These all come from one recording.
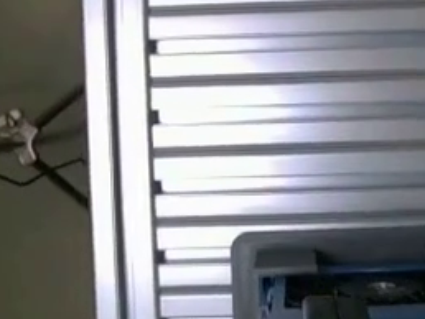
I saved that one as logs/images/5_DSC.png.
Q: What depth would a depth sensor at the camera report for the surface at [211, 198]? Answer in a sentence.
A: Its depth is about 374 mm.
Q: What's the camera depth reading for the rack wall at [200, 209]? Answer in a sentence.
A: That's 375 mm.
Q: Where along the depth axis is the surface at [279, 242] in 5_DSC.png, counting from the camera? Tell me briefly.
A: Close to 367 mm.
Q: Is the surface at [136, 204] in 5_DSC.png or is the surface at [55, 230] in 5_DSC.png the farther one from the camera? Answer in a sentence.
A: That would be the surface at [55, 230] in 5_DSC.png.
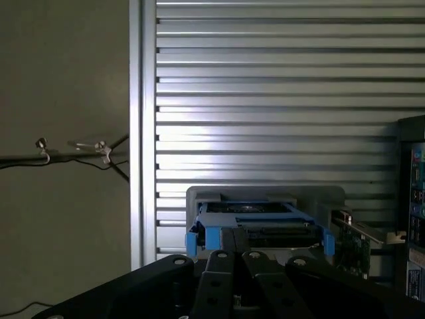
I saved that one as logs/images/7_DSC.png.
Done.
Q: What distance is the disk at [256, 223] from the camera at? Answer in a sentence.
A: Its depth is about 238 mm.
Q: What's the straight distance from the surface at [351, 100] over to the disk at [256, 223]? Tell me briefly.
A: Straight line: 240 mm.
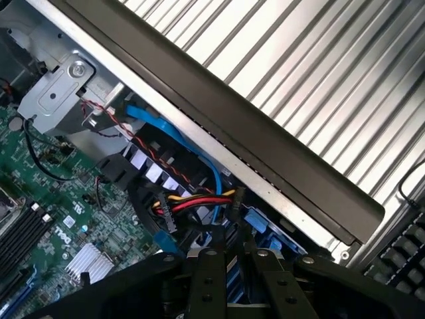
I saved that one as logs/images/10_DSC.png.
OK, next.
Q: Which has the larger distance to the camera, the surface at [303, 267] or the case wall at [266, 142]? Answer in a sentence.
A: It's the case wall at [266, 142].
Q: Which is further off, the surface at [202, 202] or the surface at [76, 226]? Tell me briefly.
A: Farther: the surface at [76, 226]
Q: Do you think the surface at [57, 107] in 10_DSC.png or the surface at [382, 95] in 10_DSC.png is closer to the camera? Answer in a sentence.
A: The surface at [57, 107] in 10_DSC.png is nearer.
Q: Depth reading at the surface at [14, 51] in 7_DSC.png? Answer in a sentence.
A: That's 1226 mm.
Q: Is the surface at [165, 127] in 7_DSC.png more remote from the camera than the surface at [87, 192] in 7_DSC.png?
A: nope
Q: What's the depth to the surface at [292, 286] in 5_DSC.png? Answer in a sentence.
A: The surface at [292, 286] in 5_DSC.png sits about 314 mm away.
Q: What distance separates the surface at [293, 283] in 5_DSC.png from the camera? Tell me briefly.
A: 320 mm, roughly.
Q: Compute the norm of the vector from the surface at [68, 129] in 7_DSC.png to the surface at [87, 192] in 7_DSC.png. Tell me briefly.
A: Estimated: 308 mm.
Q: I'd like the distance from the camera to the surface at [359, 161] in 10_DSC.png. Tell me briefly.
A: 344 mm, roughly.
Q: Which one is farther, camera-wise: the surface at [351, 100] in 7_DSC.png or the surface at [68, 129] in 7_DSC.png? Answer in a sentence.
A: It's the surface at [68, 129] in 7_DSC.png.
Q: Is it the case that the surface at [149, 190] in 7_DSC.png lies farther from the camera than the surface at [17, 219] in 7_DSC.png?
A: nope
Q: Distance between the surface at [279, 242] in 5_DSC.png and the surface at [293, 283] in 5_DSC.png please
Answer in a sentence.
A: That's roughly 49 mm.
